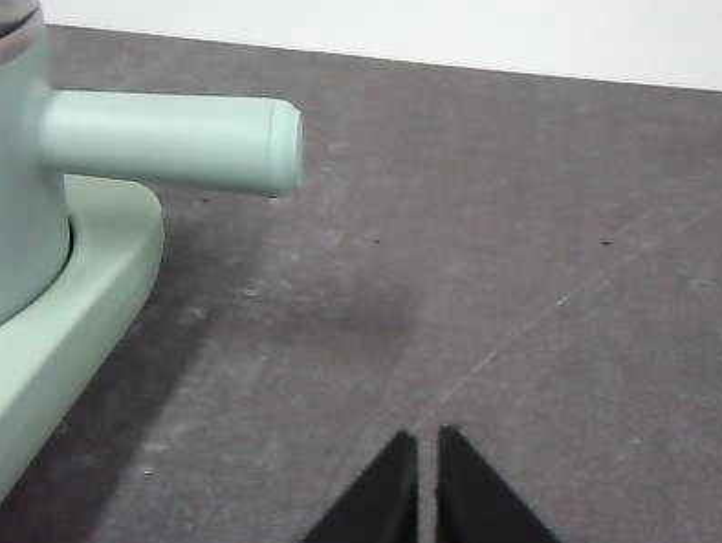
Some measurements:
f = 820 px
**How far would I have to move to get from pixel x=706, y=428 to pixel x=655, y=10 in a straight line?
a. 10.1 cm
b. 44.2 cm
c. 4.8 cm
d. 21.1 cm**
b. 44.2 cm

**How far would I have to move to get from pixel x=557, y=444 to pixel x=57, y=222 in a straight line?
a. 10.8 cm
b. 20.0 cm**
b. 20.0 cm

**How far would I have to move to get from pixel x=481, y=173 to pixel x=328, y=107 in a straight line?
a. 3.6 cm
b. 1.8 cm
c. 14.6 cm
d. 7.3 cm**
c. 14.6 cm

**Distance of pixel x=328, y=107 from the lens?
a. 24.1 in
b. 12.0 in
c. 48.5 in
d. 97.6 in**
a. 24.1 in

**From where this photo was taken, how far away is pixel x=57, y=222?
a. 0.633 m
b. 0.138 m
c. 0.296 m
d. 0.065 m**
c. 0.296 m

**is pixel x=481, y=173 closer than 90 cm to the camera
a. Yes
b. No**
a. Yes

